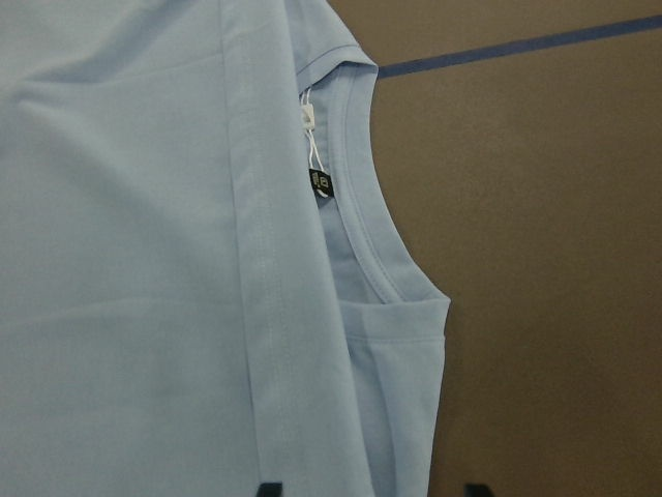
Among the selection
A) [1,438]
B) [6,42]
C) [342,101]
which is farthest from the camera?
[6,42]

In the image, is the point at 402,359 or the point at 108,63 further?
the point at 108,63

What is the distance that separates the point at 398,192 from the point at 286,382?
11.5 centimetres

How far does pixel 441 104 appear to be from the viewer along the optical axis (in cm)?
28.2

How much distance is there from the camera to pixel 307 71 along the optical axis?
307 mm

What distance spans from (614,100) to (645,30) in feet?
0.201

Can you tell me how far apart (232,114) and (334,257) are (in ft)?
0.397

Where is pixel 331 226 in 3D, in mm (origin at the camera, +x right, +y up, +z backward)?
(0, 11, -253)

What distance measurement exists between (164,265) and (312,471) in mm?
129

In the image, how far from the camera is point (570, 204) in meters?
0.240

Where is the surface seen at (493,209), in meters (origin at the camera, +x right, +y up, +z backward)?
(0.083, 0.019, -0.245)

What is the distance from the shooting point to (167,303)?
0.803 feet

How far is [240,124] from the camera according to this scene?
0.292 metres

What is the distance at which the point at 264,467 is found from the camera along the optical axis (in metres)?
0.203

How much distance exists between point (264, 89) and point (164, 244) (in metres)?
0.117

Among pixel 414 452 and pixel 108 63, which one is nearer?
pixel 414 452

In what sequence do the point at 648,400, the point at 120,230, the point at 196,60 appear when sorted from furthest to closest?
1. the point at 196,60
2. the point at 120,230
3. the point at 648,400

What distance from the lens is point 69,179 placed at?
0.293m

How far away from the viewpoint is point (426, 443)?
0.199 meters

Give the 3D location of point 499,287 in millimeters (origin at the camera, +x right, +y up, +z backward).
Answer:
(79, -19, -226)

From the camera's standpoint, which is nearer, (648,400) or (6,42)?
(648,400)

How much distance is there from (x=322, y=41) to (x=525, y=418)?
0.253 metres

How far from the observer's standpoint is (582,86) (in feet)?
0.895
